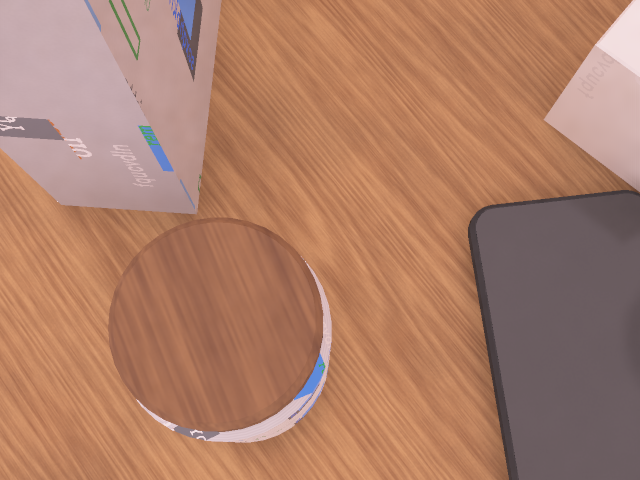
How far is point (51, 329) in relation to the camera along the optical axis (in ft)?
0.998

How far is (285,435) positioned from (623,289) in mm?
137

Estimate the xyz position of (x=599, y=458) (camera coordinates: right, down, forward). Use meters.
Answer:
(0.099, 0.078, 0.284)

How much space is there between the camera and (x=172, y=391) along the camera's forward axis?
0.205 m

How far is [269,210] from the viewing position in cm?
31.6

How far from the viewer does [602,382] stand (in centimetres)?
29.1

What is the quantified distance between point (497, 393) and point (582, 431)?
32 mm

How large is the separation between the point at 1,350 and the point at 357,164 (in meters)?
0.154

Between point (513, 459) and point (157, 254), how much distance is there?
15.2cm

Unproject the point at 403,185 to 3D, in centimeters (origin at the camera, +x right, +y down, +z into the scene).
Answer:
(3.3, -2.2, 31.9)

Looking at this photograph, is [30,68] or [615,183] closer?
[30,68]

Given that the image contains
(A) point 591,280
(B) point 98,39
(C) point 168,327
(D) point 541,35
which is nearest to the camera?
(B) point 98,39

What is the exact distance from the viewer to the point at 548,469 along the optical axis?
28.4 cm

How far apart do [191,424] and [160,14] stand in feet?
0.380

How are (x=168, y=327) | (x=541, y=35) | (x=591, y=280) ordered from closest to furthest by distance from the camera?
1. (x=168, y=327)
2. (x=591, y=280)
3. (x=541, y=35)

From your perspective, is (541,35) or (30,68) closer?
(30,68)

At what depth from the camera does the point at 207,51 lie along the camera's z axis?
0.313 m

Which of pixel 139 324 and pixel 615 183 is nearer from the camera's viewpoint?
pixel 139 324

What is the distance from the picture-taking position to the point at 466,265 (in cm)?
31.0

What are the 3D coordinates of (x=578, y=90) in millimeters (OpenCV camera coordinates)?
(94, -54, 291)

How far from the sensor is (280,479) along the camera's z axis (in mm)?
291

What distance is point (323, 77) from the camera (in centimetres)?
33.0

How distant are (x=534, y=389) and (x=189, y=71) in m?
0.168
